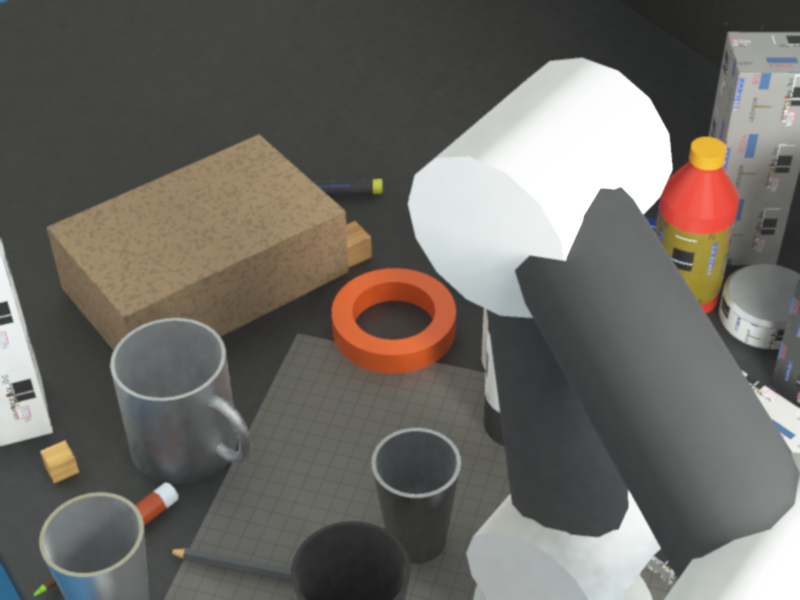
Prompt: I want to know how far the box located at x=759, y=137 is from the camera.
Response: It's roughly 119.3 cm from the lens.

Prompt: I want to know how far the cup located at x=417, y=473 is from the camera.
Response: It's roughly 105.2 cm from the lens.

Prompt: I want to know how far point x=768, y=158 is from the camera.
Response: It's roughly 120.9 cm from the lens.

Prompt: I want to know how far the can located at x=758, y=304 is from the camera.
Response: It's roughly 121.0 cm from the lens.

